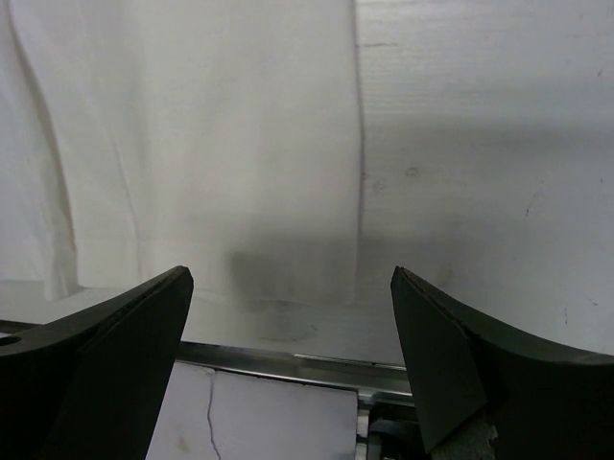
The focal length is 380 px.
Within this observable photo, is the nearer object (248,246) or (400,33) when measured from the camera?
(400,33)

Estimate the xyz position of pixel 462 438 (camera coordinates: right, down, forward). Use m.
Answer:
(0.035, 0.046, 0.085)

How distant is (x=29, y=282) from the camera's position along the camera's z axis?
22.9 cm

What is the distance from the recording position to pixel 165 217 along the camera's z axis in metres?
0.189

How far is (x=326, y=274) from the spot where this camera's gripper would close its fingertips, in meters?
0.038

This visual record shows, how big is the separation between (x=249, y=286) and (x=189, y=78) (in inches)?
4.03

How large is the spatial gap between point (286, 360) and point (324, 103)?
141 millimetres

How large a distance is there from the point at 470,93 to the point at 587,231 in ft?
0.245

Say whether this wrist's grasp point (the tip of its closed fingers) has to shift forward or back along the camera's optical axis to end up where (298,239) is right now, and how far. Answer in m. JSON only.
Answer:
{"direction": "forward", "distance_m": 0.030}

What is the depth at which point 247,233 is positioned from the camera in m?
0.183

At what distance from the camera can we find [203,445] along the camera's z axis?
0.257 m

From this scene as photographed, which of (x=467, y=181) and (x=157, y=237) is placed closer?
(x=467, y=181)

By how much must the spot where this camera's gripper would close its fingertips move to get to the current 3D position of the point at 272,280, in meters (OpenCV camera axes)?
(-0.011, 0.006, 0.042)

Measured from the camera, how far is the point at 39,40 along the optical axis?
16.4cm

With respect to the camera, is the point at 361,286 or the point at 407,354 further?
the point at 361,286

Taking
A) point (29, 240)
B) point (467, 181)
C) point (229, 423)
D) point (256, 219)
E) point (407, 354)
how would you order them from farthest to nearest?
point (229, 423), point (29, 240), point (256, 219), point (467, 181), point (407, 354)

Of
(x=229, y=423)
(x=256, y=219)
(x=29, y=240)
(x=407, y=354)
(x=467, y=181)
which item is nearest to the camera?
(x=407, y=354)

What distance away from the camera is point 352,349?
0.200m

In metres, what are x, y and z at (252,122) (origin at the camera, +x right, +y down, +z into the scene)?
(-0.023, -0.049, 0.160)

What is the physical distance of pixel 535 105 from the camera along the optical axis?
0.449 ft

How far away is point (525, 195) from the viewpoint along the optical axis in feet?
0.492

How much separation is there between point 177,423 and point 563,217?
256 mm

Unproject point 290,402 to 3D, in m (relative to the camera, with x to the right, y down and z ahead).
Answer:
(-0.010, 0.100, 0.223)

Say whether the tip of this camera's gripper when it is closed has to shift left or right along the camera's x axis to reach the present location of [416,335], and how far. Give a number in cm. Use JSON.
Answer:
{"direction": "right", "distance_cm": 4.1}

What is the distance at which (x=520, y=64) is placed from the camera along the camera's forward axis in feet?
0.435

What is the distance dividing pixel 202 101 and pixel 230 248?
71 millimetres

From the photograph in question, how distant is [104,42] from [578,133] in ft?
0.635
